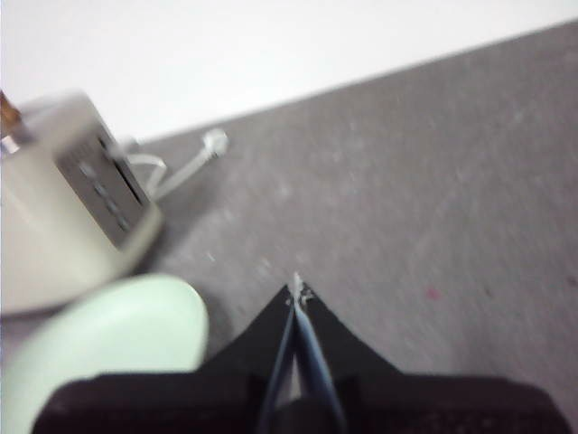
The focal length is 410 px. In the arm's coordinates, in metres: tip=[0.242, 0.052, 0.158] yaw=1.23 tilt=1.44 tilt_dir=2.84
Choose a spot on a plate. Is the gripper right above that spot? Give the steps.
Plate: pixel (99, 348)
Where the gripper would land: below the picture
Error right in the picture ≈ -0.225 m
Error up in the picture ≈ 0.161 m
Picture right, in the arm's axes = (cos(yaw), sin(yaw)) = (cos(1.23), sin(1.23)) = (0.334, 0.942)
Picture up, in the arm's axes = (-sin(yaw), cos(yaw)) = (-0.942, 0.334)
Move = error right × picture right + error up × picture up = -0.225 × (0.334, 0.942) + 0.161 × (-0.942, 0.334) = (-0.227, -0.158) m
Target = tip + move = (0.242, 0.052) + (-0.227, -0.158) = (0.015, -0.106) m
Distance to move = √((-0.227)² + (-0.158)²) = 0.277 m
Lined up (within 0.02 m)? 0.277 ≥ 0.02, so no
